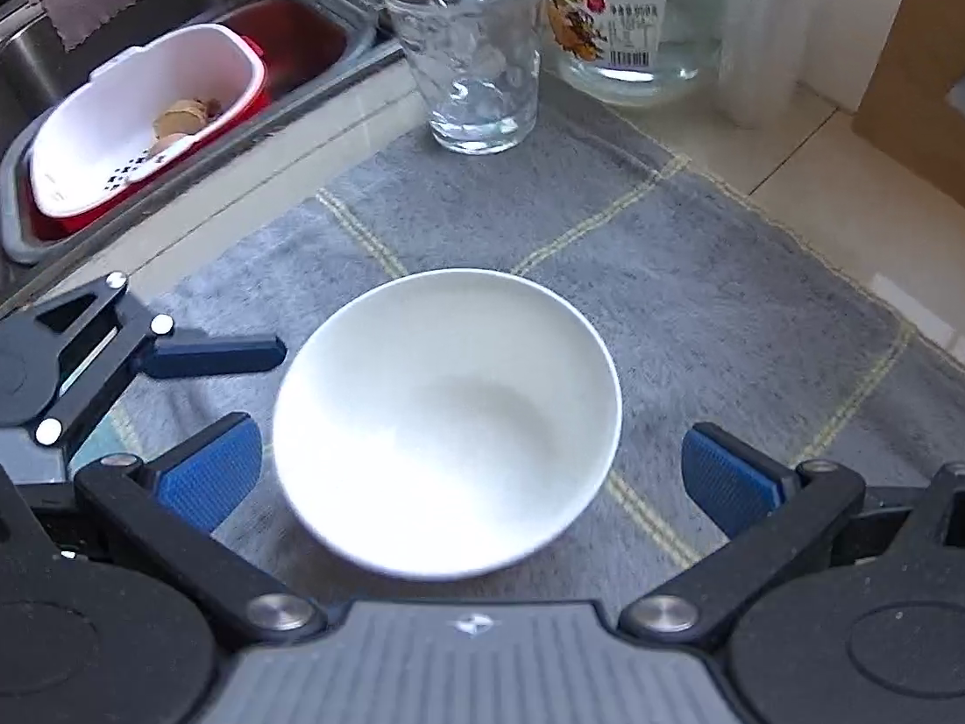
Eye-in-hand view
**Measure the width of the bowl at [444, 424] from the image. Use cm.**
11.4

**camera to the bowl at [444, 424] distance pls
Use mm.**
254

